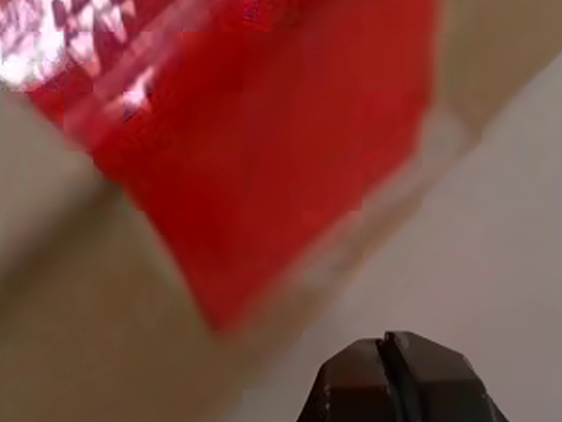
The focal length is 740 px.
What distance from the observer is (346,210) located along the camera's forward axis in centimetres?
9.9

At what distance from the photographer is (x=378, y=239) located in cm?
11.7

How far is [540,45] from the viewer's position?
0.127m

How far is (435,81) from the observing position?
3.89 inches

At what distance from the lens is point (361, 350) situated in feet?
0.258

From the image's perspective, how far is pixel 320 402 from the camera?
7.2cm

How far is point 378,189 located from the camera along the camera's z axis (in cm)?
10.4

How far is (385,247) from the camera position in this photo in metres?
0.121
